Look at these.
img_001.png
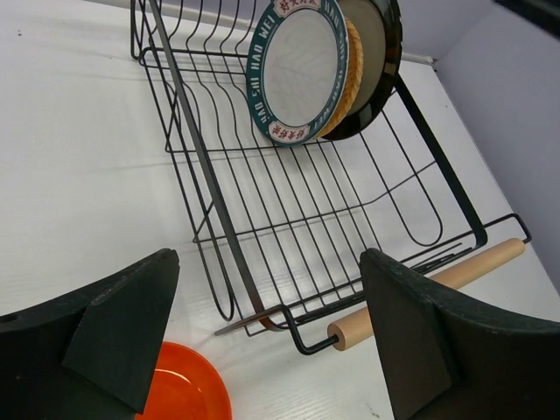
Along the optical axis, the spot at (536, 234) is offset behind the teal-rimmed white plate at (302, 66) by 0.309 metres.
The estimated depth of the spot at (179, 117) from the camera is 0.452 metres.
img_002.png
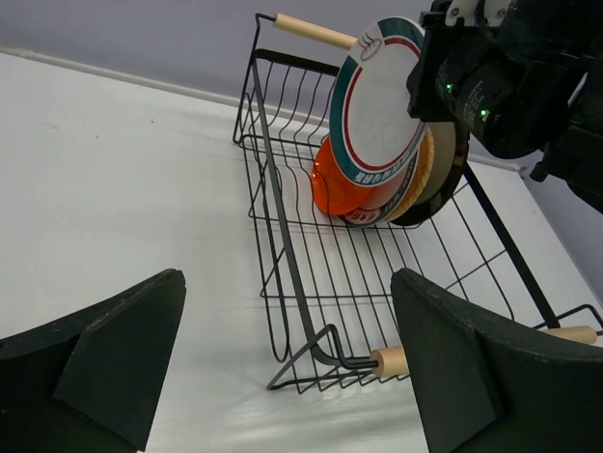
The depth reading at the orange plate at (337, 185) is 0.573 metres.
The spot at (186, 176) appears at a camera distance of 0.531 metres.
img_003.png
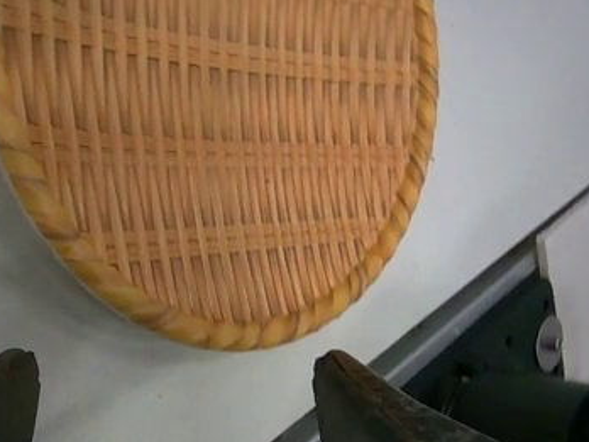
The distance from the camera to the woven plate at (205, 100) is 0.198 metres.
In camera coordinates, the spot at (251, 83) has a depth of 0.212 metres.
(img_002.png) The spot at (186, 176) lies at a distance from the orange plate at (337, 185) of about 0.221 metres.
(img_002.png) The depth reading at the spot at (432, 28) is 0.303 metres.
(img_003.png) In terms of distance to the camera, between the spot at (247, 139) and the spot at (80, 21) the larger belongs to the spot at (247, 139).
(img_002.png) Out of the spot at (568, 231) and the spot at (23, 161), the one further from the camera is the spot at (568, 231).
